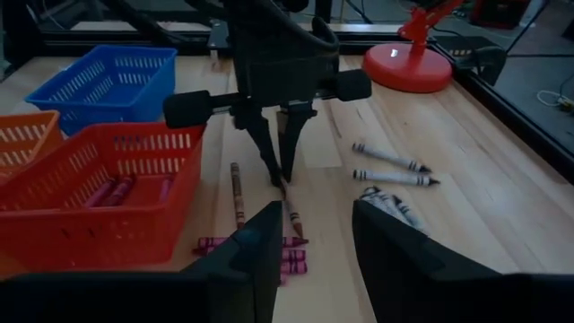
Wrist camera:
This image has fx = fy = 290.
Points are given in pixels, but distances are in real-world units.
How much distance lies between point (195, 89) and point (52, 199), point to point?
25.4 cm
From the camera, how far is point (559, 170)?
33.3 cm
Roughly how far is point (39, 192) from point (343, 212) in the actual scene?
25.0 cm
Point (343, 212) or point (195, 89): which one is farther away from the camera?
point (195, 89)
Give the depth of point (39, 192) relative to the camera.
21.9 cm
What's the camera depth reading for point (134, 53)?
40.6 cm
